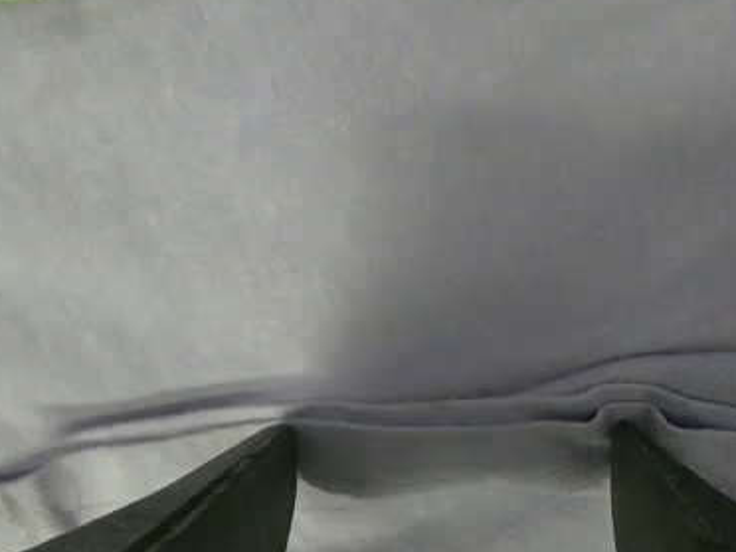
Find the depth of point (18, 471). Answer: 0.191 m.
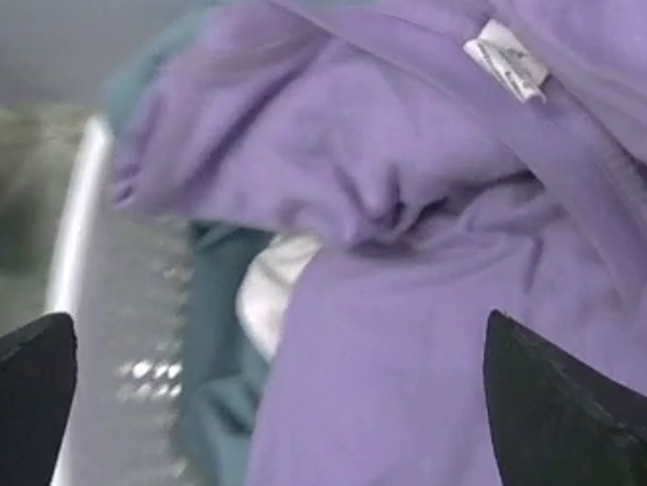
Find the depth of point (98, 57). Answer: 0.377 m.
